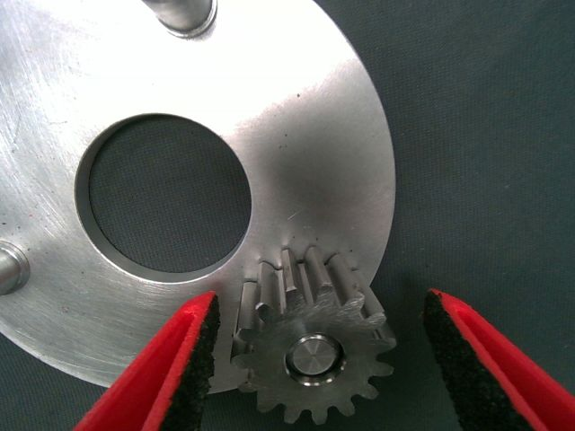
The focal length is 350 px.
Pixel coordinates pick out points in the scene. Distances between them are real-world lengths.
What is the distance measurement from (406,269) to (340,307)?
0.147ft

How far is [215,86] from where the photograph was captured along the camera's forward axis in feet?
0.305

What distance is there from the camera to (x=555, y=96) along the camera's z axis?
0.107 metres

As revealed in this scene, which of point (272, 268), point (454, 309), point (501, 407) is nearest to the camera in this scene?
point (501, 407)

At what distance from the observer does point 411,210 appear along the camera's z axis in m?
0.112

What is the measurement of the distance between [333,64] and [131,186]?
0.068 m

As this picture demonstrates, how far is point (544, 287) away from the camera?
124 millimetres

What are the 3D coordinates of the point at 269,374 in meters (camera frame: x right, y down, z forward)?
(-0.005, 0.039, 0.087)

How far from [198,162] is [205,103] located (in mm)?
18

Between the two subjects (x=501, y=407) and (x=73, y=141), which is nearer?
(x=501, y=407)

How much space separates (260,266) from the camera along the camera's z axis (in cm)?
10.6

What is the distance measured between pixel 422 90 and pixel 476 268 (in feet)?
0.208

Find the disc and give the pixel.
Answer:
(314, 126)

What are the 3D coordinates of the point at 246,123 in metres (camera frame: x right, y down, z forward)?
(-0.012, -0.027, 0.096)

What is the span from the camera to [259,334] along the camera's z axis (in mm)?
83

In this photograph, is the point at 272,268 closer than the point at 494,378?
No

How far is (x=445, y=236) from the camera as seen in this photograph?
0.116 meters

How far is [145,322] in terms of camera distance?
0.111 metres
